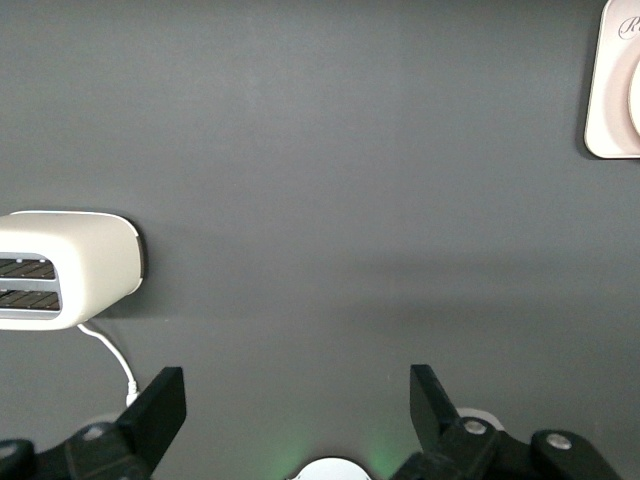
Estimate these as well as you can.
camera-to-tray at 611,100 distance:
53.8 cm.
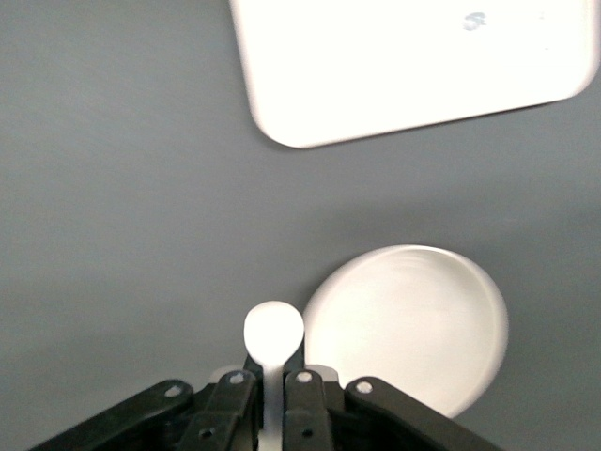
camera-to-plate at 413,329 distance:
37.2 cm.
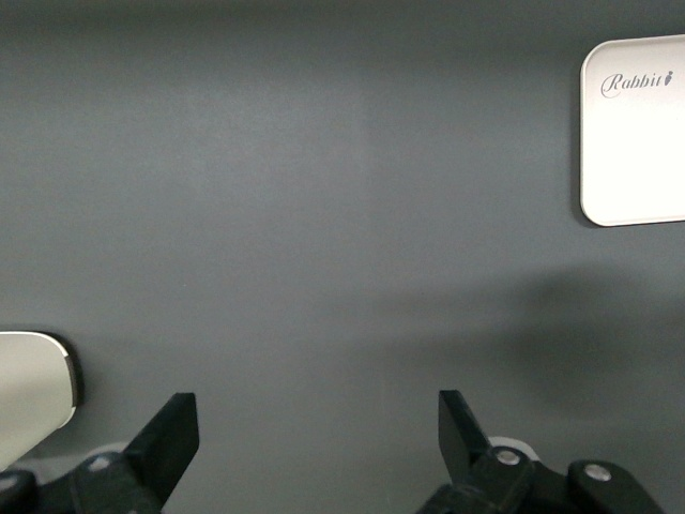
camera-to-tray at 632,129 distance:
50.9 cm.
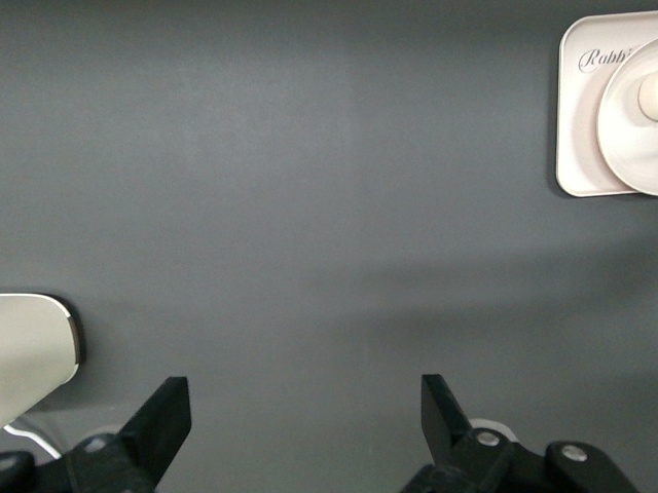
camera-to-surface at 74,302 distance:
55.0 cm.
